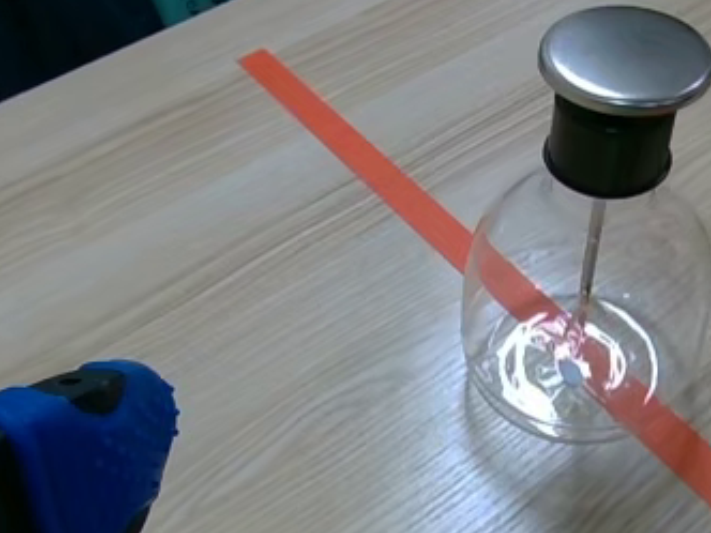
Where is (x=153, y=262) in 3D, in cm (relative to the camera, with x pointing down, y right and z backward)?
(-0.1, -9.8, -42.6)

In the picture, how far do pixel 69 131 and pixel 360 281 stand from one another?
0.696ft

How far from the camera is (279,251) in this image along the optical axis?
16.49 inches

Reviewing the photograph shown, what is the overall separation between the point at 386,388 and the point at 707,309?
0.14 metres

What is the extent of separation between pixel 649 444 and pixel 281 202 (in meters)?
0.22

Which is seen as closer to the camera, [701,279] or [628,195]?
[628,195]

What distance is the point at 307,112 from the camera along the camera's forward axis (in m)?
0.49

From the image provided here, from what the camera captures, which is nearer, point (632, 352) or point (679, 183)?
point (632, 352)

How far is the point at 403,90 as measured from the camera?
492 mm

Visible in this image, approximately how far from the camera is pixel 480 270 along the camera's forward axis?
12.04 inches

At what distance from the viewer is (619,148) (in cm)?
24.3

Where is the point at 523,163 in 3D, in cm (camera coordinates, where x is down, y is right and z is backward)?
(-5.3, 8.7, -43.7)

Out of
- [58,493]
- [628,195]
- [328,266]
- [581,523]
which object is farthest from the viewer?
[328,266]

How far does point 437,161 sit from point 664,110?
227mm

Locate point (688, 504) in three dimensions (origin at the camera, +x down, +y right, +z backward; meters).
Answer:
(0.090, 0.126, -0.301)

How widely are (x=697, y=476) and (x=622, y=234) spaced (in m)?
0.11

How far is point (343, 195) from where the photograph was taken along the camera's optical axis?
1.440 feet

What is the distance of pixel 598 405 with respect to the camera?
306 mm

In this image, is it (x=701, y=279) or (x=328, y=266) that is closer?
(x=701, y=279)

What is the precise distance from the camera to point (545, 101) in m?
0.47

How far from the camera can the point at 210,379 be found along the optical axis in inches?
14.67

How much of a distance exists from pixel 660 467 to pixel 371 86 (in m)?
0.28

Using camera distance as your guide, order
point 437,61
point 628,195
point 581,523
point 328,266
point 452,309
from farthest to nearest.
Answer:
point 437,61 → point 328,266 → point 452,309 → point 581,523 → point 628,195
